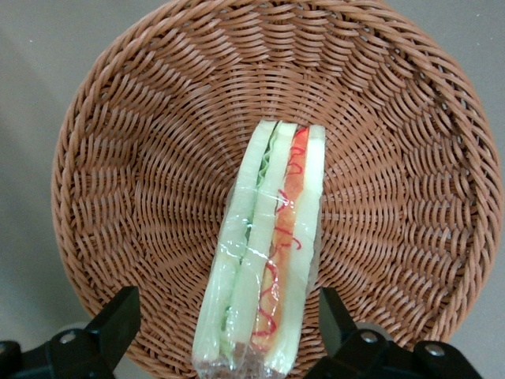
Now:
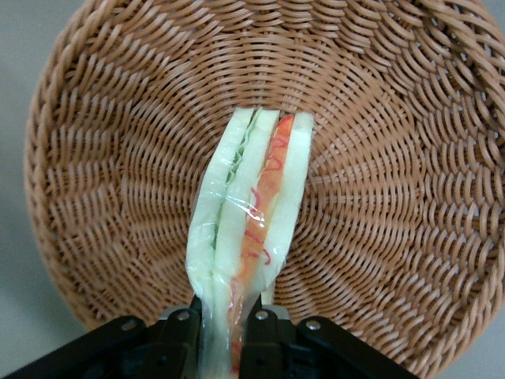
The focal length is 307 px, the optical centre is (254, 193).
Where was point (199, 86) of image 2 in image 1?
[216, 108]
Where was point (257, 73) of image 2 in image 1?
[269, 101]
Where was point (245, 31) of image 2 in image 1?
[260, 63]
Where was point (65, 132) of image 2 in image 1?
[93, 140]
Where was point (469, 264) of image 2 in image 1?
[441, 280]
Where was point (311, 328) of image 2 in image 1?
on the gripper
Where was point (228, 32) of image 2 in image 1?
[246, 63]
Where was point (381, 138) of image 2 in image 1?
[372, 166]
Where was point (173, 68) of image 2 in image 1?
[194, 89]
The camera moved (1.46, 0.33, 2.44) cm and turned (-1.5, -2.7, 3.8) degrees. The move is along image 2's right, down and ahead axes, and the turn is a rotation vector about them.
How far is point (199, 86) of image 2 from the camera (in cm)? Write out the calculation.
Same point in image 1: (216, 108)
Lens distortion: small
Without the rotation = (216, 108) rotated by (1.5, 2.7, -3.8) degrees = (225, 102)
Disparity in x = 225 − 199 = 26 px
Pixels from centre = 225 − 254 = -29 px
Depth = (focal length × move right − pixels from centre × move ahead) ÷ disparity = (307 × 1.46 − (-29) × 2.44) ÷ 26 = (448.22 − (-70.76)) ÷ 26 = 518.98 ÷ 26 = 20.0 cm
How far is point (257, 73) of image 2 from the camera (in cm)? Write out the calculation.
Same point in image 1: (269, 101)
Lens distortion: small
Without the rotation = (269, 101) rotated by (1.5, 2.7, -3.8) degrees = (277, 91)
Disparity in x = 277 − 257 = 20 px
Pixels from centre = 277 − 254 = 23 px
Depth = (focal length × move right − pixels from centre × move ahead) ÷ disparity = (307 × 1.46 − 23 × 2.44) ÷ 20 = (448.22 − 56.12) ÷ 20 = 392.1 ÷ 20 = 19.6 cm
